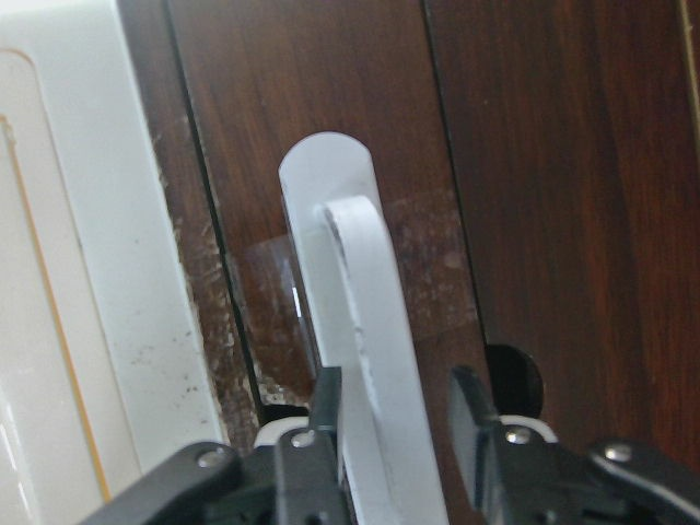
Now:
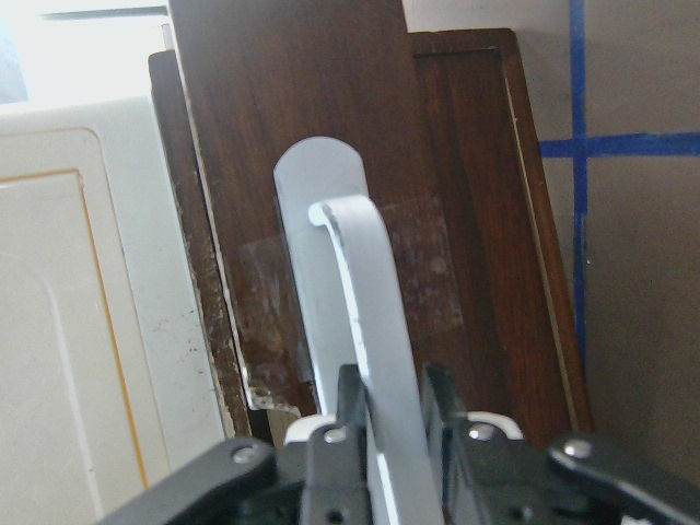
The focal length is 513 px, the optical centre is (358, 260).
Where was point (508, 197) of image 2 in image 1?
[667, 154]
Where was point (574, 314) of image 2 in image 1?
out of view
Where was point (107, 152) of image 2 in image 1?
[49, 88]
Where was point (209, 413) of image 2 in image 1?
hidden
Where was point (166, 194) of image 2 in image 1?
[143, 154]
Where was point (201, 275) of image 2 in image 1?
[200, 280]
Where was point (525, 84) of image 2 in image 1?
out of view
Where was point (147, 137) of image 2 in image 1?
[109, 62]
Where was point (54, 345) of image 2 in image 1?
out of view
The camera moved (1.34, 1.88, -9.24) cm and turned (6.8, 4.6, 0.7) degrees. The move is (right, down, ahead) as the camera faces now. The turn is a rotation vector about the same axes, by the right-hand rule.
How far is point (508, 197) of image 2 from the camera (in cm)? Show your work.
Match in image 1: (667, 154)
Lens distortion: small
With the camera's turn undone = (667, 154) rotated by (-6.8, -4.6, -0.7) degrees = (608, 216)
Disparity in x = 608 - 508 = 100 px
Pixels from centre = 608 - 358 = 250 px
Depth = (focal length · move right - pixels from centre · move ahead) / disparity = (513 · 1.34 - 250 · (-9.24)) / 100 = (687.42 - (-2310)) / 100 = 2997.42 / 100 = 30.0 cm
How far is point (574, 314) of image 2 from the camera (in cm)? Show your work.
Match in image 1: out of view, so can't triangulate
Depth ≈ 30.2 cm
